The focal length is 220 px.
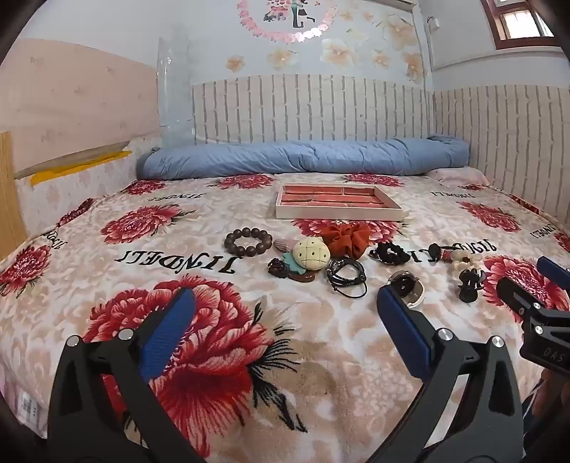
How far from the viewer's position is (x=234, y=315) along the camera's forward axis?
24.8 centimetres

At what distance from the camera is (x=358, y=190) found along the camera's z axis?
728 mm

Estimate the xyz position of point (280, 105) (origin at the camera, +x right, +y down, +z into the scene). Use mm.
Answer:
(-27, -807, 1316)

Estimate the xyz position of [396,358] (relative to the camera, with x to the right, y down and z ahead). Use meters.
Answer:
(0.112, 0.131, 0.170)

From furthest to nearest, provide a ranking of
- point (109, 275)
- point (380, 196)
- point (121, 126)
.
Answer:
point (121, 126) → point (380, 196) → point (109, 275)

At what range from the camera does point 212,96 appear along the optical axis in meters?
1.270

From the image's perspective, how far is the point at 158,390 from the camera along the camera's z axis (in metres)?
0.137

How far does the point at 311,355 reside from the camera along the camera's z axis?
0.190 metres

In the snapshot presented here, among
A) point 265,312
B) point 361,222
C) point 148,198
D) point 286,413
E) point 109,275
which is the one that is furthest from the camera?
point 148,198

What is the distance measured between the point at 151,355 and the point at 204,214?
556 millimetres

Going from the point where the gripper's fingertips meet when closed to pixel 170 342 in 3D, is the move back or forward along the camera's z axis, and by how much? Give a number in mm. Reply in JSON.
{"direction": "back", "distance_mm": 54}

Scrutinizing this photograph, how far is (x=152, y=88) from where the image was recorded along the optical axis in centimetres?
106.3

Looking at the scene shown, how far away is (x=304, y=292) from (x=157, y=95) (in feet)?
5.264

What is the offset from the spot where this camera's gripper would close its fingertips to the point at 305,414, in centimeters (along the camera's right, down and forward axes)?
(1.7, 11.9, 0.1)

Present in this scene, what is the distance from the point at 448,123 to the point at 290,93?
45.90 inches

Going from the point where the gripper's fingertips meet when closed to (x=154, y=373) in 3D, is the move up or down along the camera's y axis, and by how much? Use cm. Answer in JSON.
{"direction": "down", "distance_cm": 2.0}

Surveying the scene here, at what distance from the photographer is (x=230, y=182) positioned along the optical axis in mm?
920

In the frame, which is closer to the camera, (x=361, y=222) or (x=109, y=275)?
(x=109, y=275)

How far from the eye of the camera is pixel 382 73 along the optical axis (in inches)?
46.71

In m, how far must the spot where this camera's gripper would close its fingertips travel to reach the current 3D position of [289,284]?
0.189

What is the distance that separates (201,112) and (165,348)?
5.246ft

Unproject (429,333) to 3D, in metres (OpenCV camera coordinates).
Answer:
(0.057, 0.042, 0.065)

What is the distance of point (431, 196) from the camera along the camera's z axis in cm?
71.7

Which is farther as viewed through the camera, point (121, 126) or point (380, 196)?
point (121, 126)

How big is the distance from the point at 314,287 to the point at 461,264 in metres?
0.251

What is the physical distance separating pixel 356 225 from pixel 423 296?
178 mm
